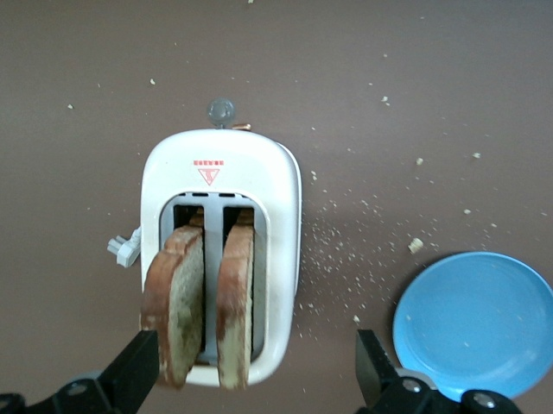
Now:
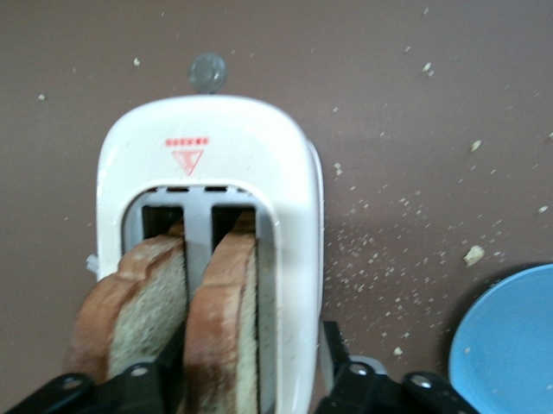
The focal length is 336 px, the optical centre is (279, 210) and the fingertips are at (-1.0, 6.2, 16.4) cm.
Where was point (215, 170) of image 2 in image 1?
[227, 182]
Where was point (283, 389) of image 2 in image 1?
[269, 332]
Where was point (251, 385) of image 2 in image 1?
[249, 328]
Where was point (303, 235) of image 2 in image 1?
[286, 228]
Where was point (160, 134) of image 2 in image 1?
[189, 156]
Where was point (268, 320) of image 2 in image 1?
[260, 285]
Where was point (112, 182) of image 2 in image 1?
[154, 187]
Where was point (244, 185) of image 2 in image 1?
[246, 193]
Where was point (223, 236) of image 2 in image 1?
[231, 227]
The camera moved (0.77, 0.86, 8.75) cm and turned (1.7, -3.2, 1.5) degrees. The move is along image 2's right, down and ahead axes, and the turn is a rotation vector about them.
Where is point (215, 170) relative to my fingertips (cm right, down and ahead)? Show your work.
Same point in image 1: (227, 182)
Lens distortion: small
Without the rotation = (227, 182) rotated by (-1.7, 3.2, -1.5) degrees = (246, 193)
Shift in x = 246 − 215 = 31 px
Pixels from centre = 246 − 279 = -33 px
Depth = (focal length × move right − pixels from centre × move ahead) / shift = (336 × 0.77 − (-33) × 8.75) / 31 = (258.72 − (-288.75)) / 31 = 547.47 / 31 = 17.7 cm
Right of the camera = (x − centre x) × depth / focal length = (215 − 279) × 17.7 / 336 = -3.4 cm
Down from the camera = (y − centre y) × depth / focal length = (170 − 210) × 17.7 / 336 = -2.1 cm
From the fingertips = (right, down, depth) − fingertips = (-3.4, -2.1, 17.7) − (-1.0, 6.2, 16.4) = (-2.4, -8.3, 1.3) cm
Between the fingers? no
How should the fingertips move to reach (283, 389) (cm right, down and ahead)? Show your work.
Same point in image 1: (269, 332)
Lens distortion: small
Without the rotation = (269, 332) rotated by (-1.7, 3.2, -1.5) degrees = (291, 343)
Shift in y = 343 − 389 = -46 px
Pixels from centre = 343 − 210 = 133 px
Depth = (focal length × move down − pixels from centre × move ahead) / shift = (336 × 0.86 − 133 × 8.75) / (-46) = (288.96 − 1163.75) / (-46) = -874.79 / (-46) = 19.0 cm
Right of the camera = (x − centre x) × depth / focal length = (283 − 279) × 19.0 / 336 = 0.2 cm
Down from the camera = (y − centre y) × depth / focal length = (389 − 210) × 19.0 / 336 = 10.1 cm
From the fingertips = (right, down, depth) − fingertips = (0.2, 10.1, 19.0) − (-1.0, 6.2, 16.4) = (1.2, 3.9, 2.6) cm
Between the fingers? no
